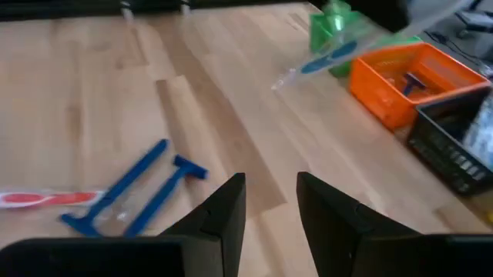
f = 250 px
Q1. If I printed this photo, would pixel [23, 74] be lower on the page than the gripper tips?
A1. no

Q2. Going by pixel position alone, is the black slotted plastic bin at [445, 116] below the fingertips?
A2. no

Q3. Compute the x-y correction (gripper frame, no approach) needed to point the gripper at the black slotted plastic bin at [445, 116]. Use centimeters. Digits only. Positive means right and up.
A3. (24.1, -3.1)

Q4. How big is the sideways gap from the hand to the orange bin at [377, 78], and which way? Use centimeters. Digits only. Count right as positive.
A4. 14.8

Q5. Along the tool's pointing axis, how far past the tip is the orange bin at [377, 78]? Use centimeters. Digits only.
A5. 22.4

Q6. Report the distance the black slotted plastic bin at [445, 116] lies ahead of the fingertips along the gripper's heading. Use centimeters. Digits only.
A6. 21.5

